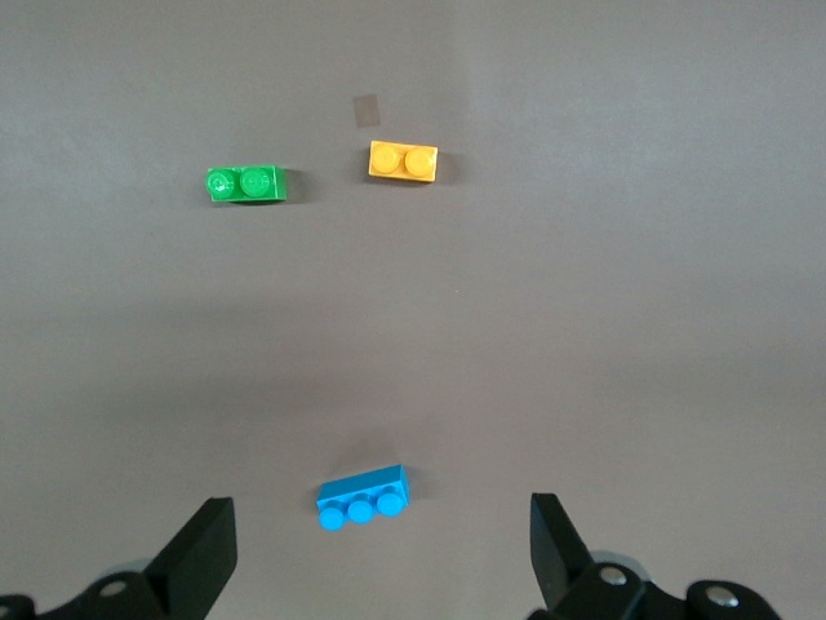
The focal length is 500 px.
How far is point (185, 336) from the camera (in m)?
0.54
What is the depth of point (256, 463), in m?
0.57
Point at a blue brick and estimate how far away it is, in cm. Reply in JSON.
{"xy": [354, 497], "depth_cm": 53.6}
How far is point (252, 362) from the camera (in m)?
0.54
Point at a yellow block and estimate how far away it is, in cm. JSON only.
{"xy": [408, 162], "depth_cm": 45.9}
